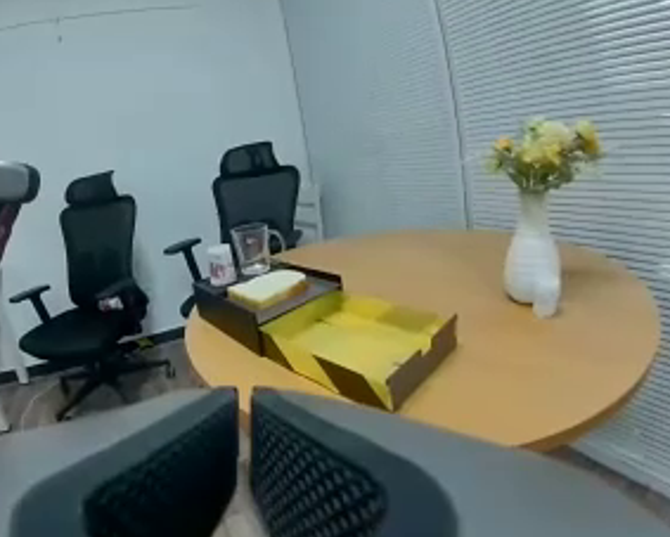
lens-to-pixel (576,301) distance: 2.1 feet
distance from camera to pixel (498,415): 1.4 feet
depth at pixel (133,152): 5.7 feet
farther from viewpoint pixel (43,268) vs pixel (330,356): pixel (43,268)
